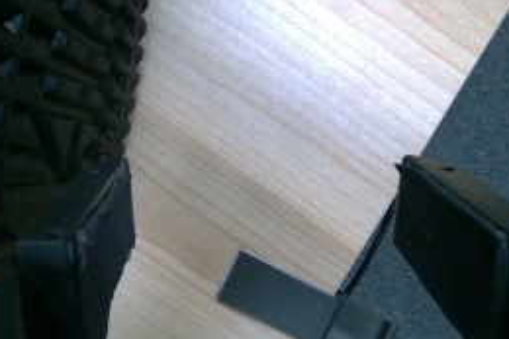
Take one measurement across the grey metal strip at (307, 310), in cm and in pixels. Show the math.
Real size ≈ 2.0 cm
Opposite edges: (295, 337), (317, 289)
Size in the image = √((317 - 295)² + (337 - 289)²) = 53 px
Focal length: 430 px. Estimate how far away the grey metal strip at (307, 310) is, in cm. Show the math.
Distance from the camera = focal length · real size / size in the image = 430 · 2.0 / 53 = 16.2 cm
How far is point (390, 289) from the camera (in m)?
0.79
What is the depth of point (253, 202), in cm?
16.7
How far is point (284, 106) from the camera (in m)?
0.17
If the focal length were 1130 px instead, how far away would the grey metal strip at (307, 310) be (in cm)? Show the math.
Distance from the camera = focal length · real size / size in the image = 1130 · 2.0 / 53 = 42.6 cm
